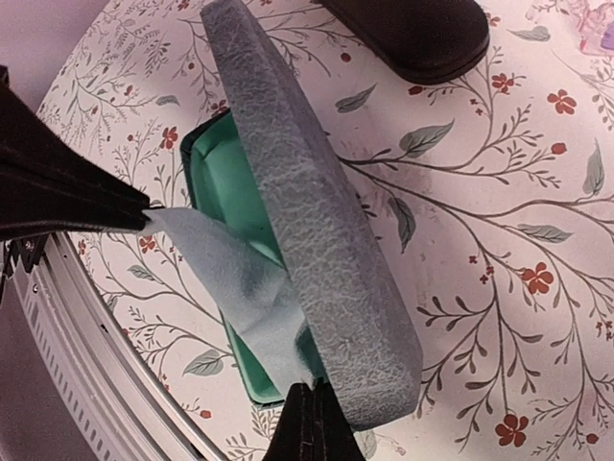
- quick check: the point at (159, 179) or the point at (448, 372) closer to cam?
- The point at (448, 372).
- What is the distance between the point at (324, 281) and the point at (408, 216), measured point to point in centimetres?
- ~9.1 centimeters.
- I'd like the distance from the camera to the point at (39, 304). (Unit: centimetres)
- ~25.6 centimeters.
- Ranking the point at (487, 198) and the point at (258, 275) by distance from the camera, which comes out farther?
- The point at (487, 198).
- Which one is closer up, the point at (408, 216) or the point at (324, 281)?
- The point at (324, 281).
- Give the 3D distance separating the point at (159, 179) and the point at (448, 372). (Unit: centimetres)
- ~21.5 centimeters.
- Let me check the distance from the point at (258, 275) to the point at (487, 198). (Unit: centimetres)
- ~11.0 centimeters.
